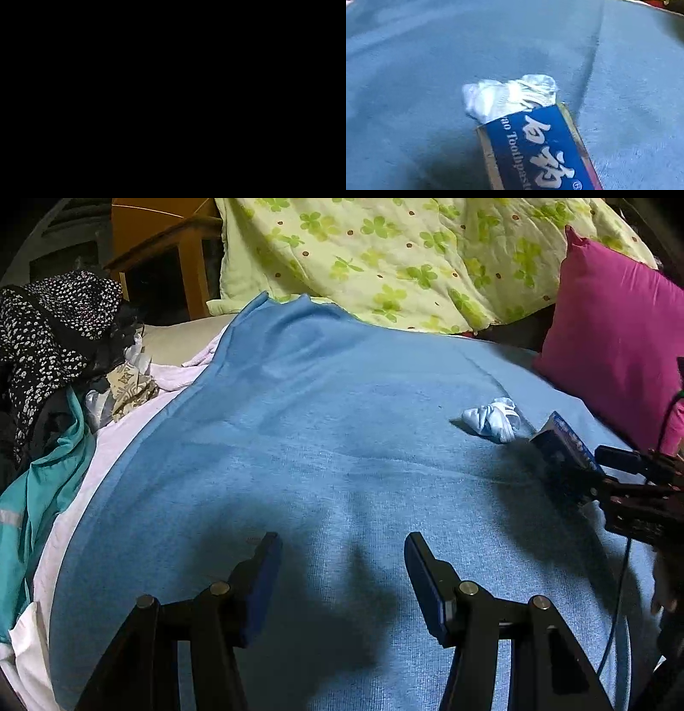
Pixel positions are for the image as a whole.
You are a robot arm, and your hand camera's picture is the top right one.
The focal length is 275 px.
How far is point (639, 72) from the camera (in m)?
0.277
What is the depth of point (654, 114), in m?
0.227
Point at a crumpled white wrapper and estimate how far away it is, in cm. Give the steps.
Pixel: (509, 96)
Edge pixels: (465, 107), (555, 82)
Size in pixels = √((555 - 465)² + (107 - 82)²) = 93 px
Actual size ≈ 7.6 cm
Distance = focal length · actual size / size in pixels = 275 · 7.6 / 93 = 22.5 cm
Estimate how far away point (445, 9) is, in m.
0.416
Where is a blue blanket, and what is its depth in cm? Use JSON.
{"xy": [415, 79], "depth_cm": 27.7}
